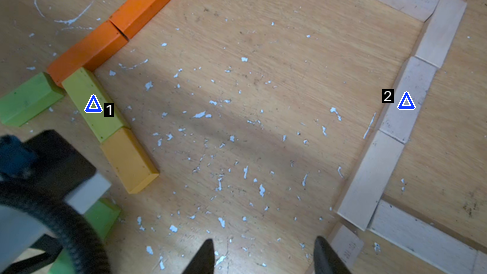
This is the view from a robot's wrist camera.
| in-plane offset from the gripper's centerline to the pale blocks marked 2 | right 152 mm; up 25 mm |
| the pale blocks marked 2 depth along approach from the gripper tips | 140 mm |
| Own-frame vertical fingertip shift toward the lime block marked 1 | up |
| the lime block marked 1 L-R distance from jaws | left 185 mm |
